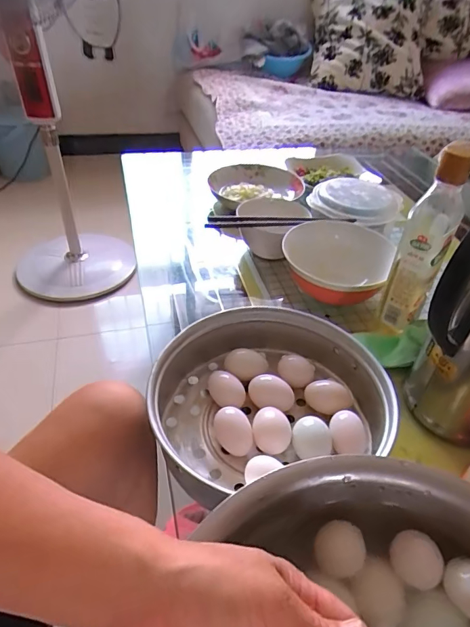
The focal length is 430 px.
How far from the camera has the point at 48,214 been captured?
152.3cm

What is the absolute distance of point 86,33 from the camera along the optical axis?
1848 mm

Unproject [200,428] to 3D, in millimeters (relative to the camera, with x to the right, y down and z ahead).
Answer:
(-38, 127, 473)

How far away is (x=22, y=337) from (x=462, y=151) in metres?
1.61

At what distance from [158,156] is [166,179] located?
0.323 feet

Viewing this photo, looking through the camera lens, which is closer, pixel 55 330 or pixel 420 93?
pixel 55 330

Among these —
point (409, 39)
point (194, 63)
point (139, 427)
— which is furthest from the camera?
point (194, 63)

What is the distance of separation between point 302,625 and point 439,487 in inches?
6.44

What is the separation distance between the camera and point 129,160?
3.474 ft

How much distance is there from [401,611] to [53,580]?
24.6cm

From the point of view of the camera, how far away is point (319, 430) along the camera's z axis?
17.53 inches

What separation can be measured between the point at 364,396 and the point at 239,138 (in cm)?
113.5

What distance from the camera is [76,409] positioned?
0.49 metres

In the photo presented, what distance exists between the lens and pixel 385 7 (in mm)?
1709

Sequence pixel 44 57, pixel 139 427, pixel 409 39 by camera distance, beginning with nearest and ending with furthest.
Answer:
pixel 139 427
pixel 44 57
pixel 409 39

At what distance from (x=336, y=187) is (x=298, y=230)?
16.1 centimetres

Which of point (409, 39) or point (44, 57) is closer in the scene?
point (44, 57)

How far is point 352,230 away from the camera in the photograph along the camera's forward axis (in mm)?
695

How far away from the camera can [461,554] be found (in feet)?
1.06

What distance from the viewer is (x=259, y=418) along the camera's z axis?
0.45 m

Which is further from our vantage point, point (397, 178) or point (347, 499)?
point (397, 178)

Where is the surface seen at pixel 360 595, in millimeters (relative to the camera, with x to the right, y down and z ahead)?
(93, 208, 313)

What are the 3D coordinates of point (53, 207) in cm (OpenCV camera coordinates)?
(-62.1, -36.3, 149.7)
